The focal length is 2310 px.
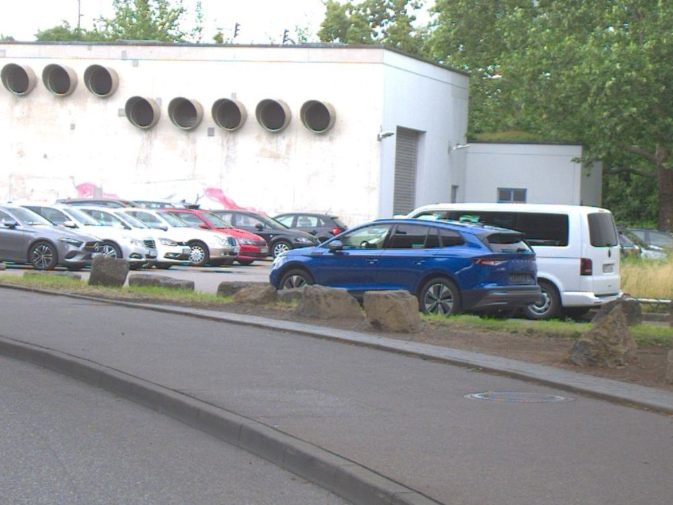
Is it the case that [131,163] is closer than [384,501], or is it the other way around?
[384,501]

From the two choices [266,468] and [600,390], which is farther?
[600,390]

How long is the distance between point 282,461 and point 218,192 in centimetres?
6264

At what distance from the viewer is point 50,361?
19.7 m

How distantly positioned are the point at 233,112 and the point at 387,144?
5308 mm

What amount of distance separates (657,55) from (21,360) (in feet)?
191

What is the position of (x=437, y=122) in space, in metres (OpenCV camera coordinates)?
(3.39, -4.36, 77.87)

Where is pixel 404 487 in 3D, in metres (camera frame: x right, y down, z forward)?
(0.32, 1.10, 10.94)

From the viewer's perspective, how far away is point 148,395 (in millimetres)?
16463

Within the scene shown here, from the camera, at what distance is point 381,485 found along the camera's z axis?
36.5 ft

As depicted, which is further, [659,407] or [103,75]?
[103,75]

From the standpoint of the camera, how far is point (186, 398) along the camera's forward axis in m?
15.3

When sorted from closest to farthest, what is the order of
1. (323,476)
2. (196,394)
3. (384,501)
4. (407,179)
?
(384,501)
(323,476)
(196,394)
(407,179)

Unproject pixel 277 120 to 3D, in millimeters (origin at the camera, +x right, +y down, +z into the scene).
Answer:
(-1904, -4243, 74801)

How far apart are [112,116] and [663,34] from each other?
1925 centimetres

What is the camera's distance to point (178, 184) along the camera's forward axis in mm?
75838

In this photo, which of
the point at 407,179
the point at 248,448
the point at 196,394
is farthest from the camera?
the point at 407,179

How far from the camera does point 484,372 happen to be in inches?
701

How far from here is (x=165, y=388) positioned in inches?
633

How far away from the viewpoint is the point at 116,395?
16686 millimetres

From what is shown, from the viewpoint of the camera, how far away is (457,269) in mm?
36210

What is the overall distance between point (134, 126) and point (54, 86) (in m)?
3.14

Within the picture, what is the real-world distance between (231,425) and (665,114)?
221 ft
